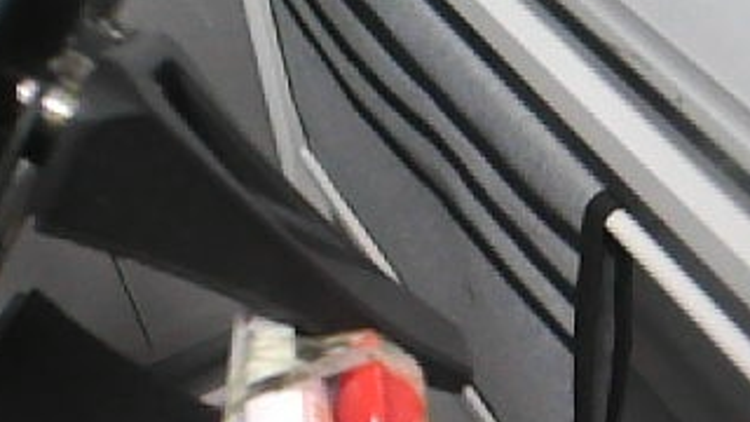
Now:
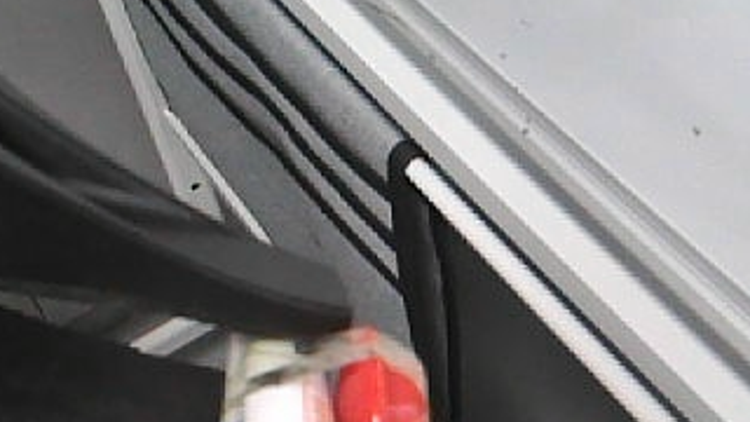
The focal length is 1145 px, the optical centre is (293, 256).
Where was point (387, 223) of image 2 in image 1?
[571, 278]
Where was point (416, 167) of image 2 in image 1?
[616, 218]
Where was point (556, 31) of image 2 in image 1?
out of view
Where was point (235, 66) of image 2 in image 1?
[409, 107]
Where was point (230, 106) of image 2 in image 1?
[393, 148]
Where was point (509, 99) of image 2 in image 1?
out of view
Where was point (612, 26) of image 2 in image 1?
out of view
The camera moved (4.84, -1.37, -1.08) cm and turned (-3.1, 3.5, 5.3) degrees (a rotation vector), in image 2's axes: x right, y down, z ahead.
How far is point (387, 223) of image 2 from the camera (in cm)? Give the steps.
Match in image 1: (571, 278)
Lens distortion: small
Corrected for the turn = (571, 278) rotated by (3.1, -3.5, -5.3) degrees = (496, 194)
Disparity in x = 496 - 387 = 109 px
Pixels from centre = 496 - 293 = 203 px
Depth = (focal length * move right - pixels from centre * move ahead) / disparity = (1145 * 4.84 - 203 * (-1.08)) / 109 = (5541.8 - (-219.24)) / 109 = 5761.04 / 109 = 52.9 cm
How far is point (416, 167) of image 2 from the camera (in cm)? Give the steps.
Match in image 1: (616, 218)
Lens distortion: small
Corrected for the turn = (616, 218) rotated by (3.1, -3.5, -5.3) degrees = (535, 131)
Disparity in x = 535 - 416 = 119 px
Pixels from centre = 535 - 293 = 242 px
Depth = (focal length * move right - pixels from centre * move ahead) / disparity = (1145 * 4.84 - 242 * (-1.08)) / 119 = (5541.8 - (-261.36)) / 119 = 5803.16 / 119 = 48.8 cm
